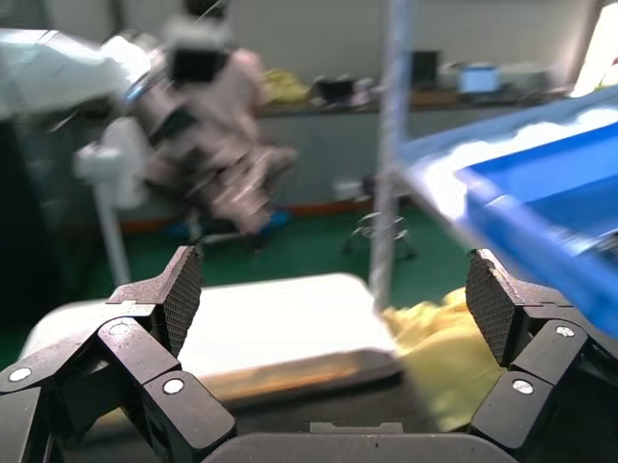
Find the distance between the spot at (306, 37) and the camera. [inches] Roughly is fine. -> Roughly 109 inches.
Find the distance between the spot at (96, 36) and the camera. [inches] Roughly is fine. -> Roughly 96 inches.
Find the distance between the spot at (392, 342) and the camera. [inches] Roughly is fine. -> Roughly 29 inches.
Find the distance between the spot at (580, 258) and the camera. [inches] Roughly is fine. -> Roughly 12 inches.
